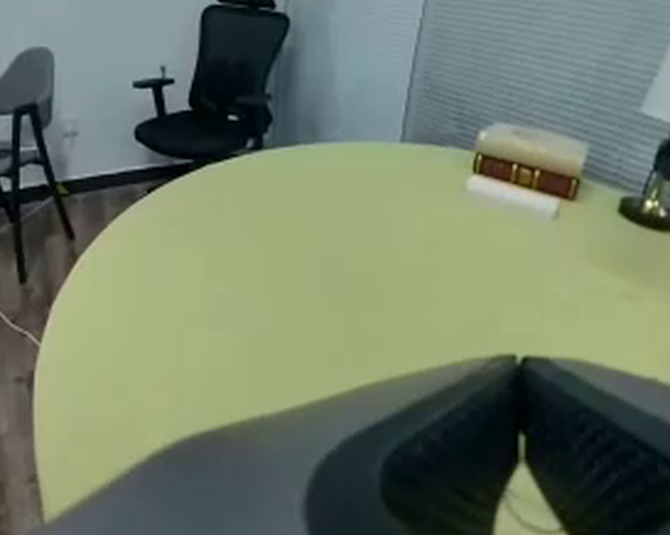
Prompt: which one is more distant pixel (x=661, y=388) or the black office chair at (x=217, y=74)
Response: The black office chair at (x=217, y=74)

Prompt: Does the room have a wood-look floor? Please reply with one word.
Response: Yes

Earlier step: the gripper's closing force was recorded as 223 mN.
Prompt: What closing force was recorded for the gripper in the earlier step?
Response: The recorded closing force was 223 mN.

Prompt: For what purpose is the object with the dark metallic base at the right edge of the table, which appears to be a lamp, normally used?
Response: A lamp is normally used to provide light.

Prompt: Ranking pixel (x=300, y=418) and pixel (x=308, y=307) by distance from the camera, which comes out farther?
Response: Pixel (x=308, y=307)

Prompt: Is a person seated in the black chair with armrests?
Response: No, it is empty.

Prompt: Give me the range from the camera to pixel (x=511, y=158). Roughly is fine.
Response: 0.64 meters

